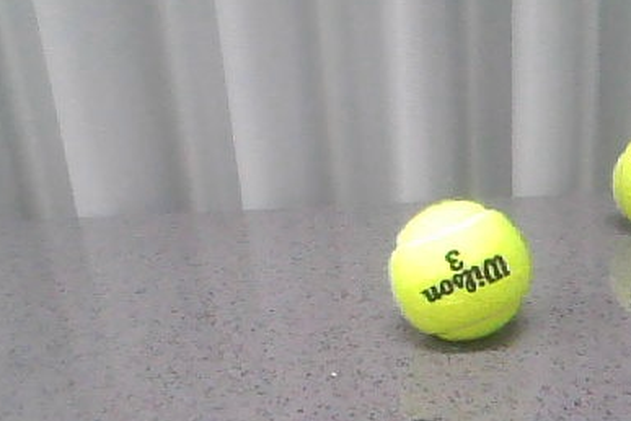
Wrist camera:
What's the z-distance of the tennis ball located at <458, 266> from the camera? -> 360mm.
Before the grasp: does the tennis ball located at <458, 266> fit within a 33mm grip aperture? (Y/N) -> N
